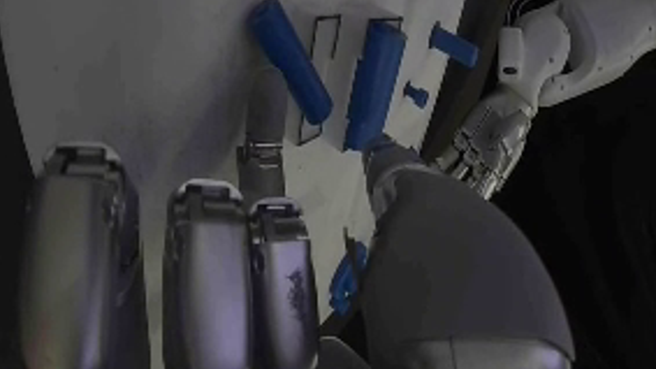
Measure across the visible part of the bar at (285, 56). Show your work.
True size ~ 5.4 cm
Opposite edges: (258, 5), (321, 121)
Size in the image = sqrt((321 - 258)**2 + (121 - 5)**2) = 132 px
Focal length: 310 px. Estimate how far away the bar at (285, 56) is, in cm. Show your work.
Distance = focal length * true size / size in the image = 310 * 5.4 / 132 = 12.7 cm
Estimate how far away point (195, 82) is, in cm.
11.7
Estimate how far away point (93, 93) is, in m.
0.086
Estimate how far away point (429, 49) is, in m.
0.272
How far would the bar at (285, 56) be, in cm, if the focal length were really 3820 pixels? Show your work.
Distance = focal length * true size / size in the image = 3820 * 5.4 / 132 = 156.3 cm
